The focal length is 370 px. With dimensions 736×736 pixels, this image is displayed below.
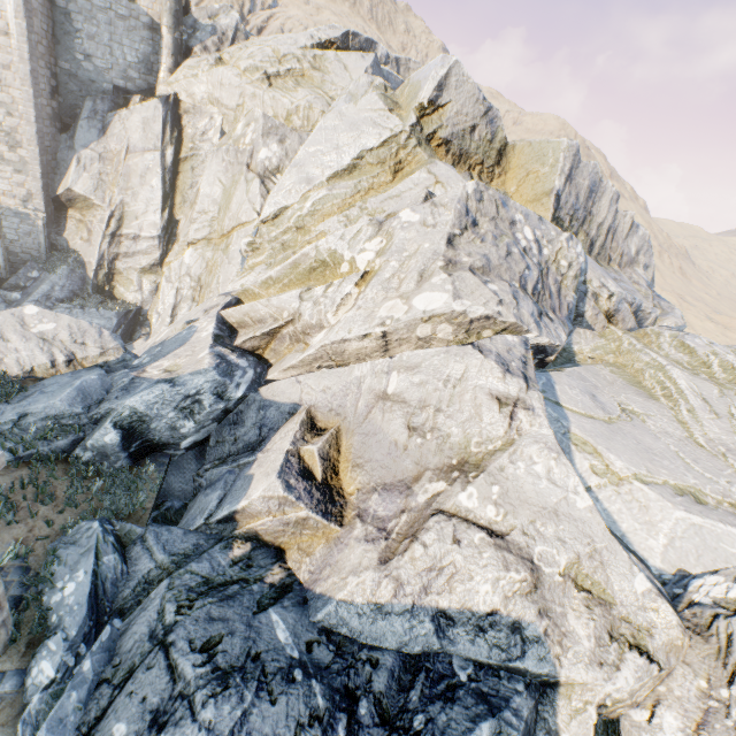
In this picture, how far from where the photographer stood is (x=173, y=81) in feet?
76.7

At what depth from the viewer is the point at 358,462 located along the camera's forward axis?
6738mm

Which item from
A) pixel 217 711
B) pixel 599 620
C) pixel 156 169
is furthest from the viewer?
pixel 156 169

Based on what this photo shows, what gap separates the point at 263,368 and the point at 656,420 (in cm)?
1004

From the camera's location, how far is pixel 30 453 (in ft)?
24.8

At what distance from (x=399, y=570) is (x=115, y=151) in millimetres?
29920

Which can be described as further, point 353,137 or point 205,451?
point 353,137

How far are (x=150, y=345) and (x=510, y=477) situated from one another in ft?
47.5

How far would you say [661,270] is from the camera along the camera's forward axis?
4803 centimetres

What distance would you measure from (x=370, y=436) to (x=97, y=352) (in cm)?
904

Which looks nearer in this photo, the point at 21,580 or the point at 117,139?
the point at 21,580

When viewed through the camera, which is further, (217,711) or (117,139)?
(117,139)

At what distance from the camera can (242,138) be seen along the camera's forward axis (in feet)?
66.0

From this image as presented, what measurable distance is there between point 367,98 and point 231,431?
16.2m

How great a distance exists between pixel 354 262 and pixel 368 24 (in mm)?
88584

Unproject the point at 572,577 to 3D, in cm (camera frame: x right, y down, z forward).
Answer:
(248, 255, 447)

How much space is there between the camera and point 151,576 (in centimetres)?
577

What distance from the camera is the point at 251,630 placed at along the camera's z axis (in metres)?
4.49

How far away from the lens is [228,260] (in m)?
17.6

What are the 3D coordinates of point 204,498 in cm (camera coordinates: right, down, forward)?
(-333, 265, 748)

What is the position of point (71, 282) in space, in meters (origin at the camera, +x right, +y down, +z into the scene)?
(-18.63, -5.39, 23.16)

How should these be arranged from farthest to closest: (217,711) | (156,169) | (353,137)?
(156,169)
(353,137)
(217,711)

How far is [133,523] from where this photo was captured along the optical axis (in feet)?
22.9
